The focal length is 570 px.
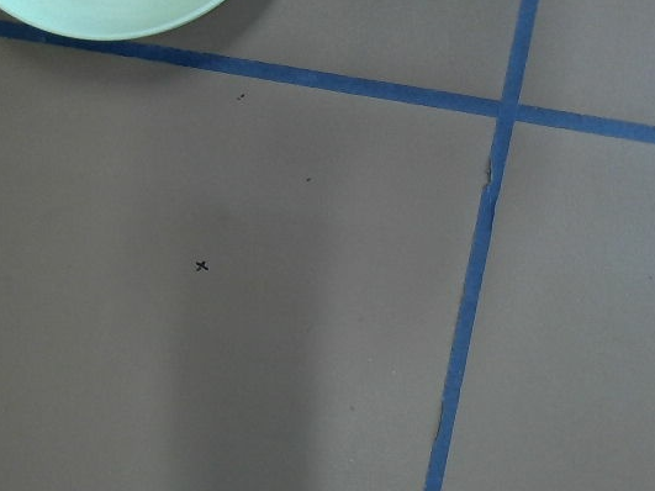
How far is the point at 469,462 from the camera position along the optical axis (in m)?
0.35

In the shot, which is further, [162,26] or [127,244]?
[127,244]

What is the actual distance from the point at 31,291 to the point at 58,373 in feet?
0.18

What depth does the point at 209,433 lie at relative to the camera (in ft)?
1.18

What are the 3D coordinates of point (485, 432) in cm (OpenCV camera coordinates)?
(9.7, 11.5, 34.8)

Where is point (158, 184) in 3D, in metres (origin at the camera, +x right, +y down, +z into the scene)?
(-0.106, -0.038, 0.358)

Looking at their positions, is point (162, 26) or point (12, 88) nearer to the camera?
point (162, 26)

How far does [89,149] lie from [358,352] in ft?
0.69

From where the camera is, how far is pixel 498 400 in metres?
0.35

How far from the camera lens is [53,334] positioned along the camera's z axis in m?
0.36

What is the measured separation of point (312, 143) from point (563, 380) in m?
0.21

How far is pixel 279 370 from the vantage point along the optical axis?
0.36m

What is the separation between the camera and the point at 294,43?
1.149 ft

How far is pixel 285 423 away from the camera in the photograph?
14.02 inches

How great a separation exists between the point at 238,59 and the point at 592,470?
332 millimetres

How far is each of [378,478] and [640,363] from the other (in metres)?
0.17

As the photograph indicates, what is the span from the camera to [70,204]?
0.36 metres

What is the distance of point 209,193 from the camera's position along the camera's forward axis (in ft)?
1.17

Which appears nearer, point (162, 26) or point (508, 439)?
point (162, 26)

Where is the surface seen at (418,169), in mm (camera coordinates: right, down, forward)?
(55, -46, 347)

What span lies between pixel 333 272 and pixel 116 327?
0.14m
